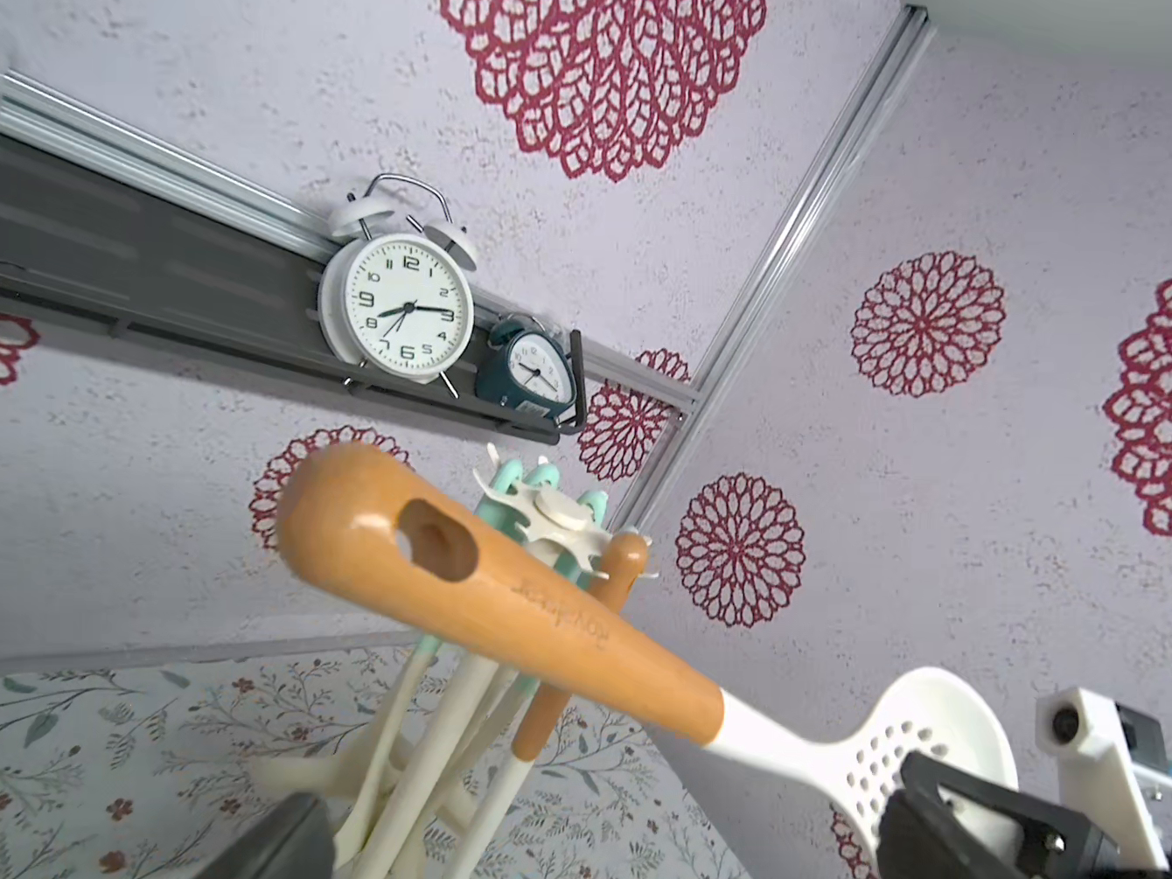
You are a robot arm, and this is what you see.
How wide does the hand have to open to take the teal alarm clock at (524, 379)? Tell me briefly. Best guess: 0.087 metres.
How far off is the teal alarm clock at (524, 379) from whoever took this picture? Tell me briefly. 0.556 metres, roughly.
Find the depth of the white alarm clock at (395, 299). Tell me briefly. 0.441 metres or so.
